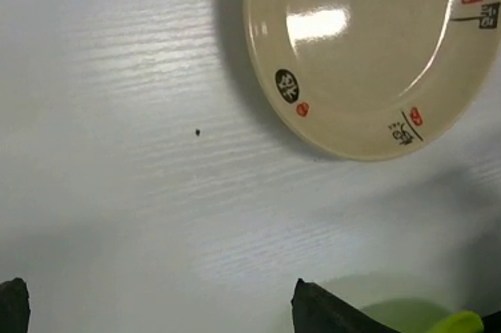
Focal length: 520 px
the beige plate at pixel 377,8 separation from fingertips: 20.2 centimetres
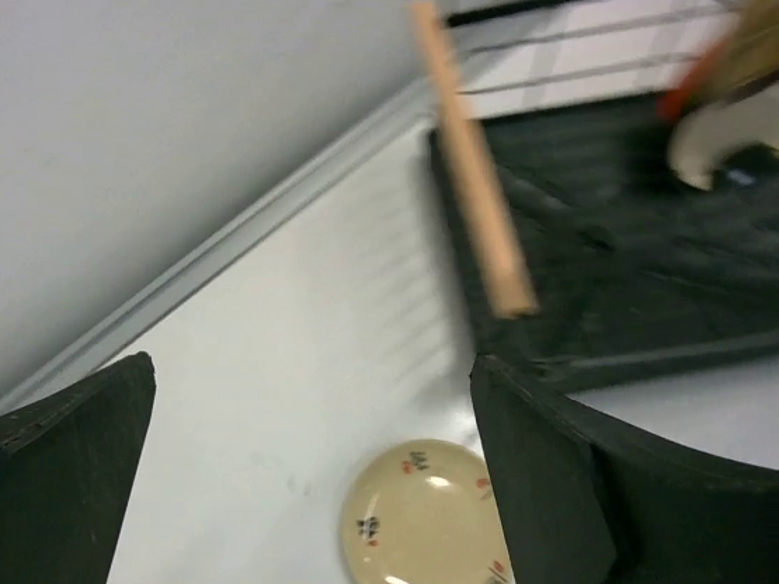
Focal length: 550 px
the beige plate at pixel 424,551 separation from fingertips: 38.6 centimetres
